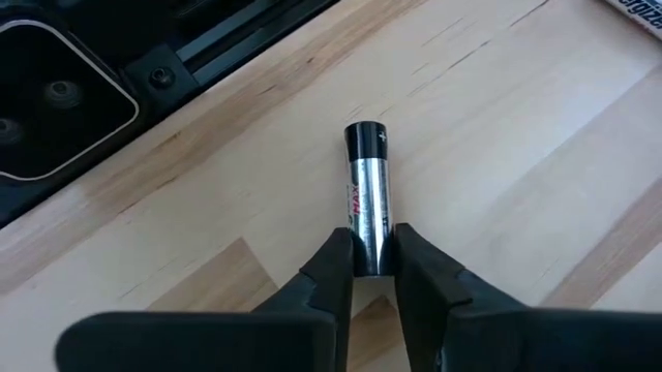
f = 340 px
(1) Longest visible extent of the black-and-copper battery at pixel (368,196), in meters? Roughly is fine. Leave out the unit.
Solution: 0.04
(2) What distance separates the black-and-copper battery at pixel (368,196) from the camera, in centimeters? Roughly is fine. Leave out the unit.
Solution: 9
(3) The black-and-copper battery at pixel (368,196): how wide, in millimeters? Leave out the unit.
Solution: 12
